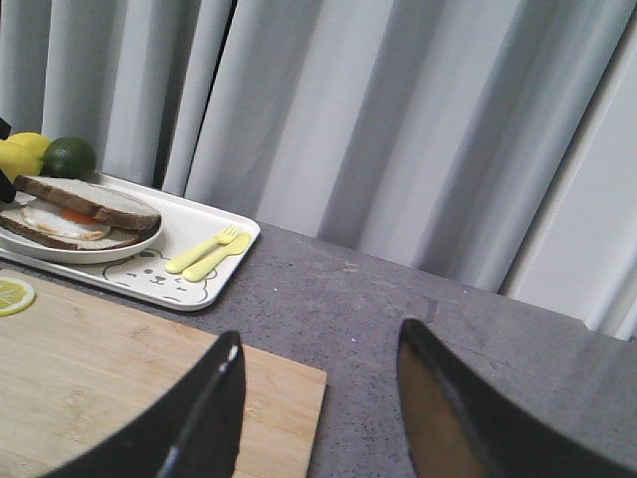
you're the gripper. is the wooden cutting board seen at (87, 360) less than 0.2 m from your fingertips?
No.
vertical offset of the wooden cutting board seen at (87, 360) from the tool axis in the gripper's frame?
16.6 cm down.
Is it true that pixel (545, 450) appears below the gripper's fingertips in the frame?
Yes.
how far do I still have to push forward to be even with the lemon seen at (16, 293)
29.0 cm.
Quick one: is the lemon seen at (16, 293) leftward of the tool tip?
Yes.
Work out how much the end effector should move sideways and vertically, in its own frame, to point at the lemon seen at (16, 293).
27.0 cm left, then 13.7 cm down.
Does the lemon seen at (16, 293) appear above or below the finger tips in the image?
Above.
